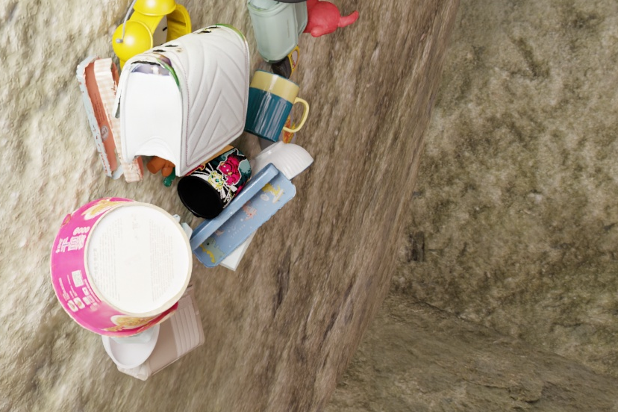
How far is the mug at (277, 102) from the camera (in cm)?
119.6
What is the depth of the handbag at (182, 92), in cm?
82.7
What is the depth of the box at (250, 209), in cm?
113.9
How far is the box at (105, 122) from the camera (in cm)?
84.1
